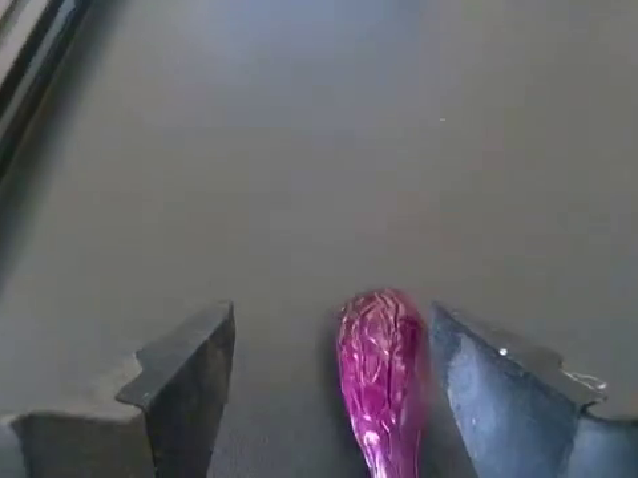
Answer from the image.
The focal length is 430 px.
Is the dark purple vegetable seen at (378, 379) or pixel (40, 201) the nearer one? Of pixel (40, 201) and the dark purple vegetable seen at (378, 379), the one nearer the lens is the dark purple vegetable seen at (378, 379).
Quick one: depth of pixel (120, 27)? The camera sees pixel (120, 27) at a depth of 6.8 in.
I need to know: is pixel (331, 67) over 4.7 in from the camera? yep
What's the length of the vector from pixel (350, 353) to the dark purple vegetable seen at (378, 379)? The real-world distance between pixel (350, 353) and the dark purple vegetable seen at (378, 379) is approximately 0.4 in.
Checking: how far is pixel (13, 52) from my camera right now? Pixel (13, 52) has a depth from the camera of 5.7 in.
